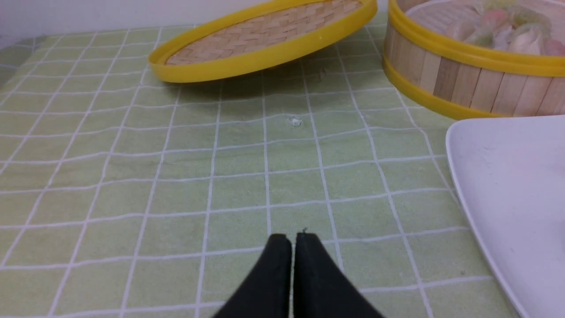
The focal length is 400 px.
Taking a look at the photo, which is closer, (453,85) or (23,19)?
(453,85)

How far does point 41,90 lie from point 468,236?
1.544 ft

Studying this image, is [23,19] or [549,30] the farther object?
[23,19]

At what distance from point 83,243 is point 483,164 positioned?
0.316 m

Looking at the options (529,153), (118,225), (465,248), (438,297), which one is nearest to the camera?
(438,297)

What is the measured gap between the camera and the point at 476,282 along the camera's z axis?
0.834ft

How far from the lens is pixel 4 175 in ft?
1.176

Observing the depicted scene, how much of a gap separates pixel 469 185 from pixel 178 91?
31.5cm

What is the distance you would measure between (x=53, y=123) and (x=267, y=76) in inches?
9.18

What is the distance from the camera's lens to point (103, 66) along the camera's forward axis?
19.79 inches

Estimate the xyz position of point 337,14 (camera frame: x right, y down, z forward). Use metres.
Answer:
(0.062, -0.175, 0.468)

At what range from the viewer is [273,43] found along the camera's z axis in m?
0.487

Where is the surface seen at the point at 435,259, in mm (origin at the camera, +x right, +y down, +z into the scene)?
(101, 64, 268)

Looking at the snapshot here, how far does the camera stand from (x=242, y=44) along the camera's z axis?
0.506m

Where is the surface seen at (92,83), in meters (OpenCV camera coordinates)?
(-0.225, -0.095, 0.472)

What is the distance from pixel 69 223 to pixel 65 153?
0.311 ft

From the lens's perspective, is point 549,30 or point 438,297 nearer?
point 438,297

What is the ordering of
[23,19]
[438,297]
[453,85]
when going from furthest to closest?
[23,19], [453,85], [438,297]

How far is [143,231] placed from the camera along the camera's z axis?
0.991 ft

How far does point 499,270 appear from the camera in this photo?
24.0 cm

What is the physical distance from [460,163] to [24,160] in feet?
1.263

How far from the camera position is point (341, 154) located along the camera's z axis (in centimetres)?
35.2

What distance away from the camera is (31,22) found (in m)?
0.580
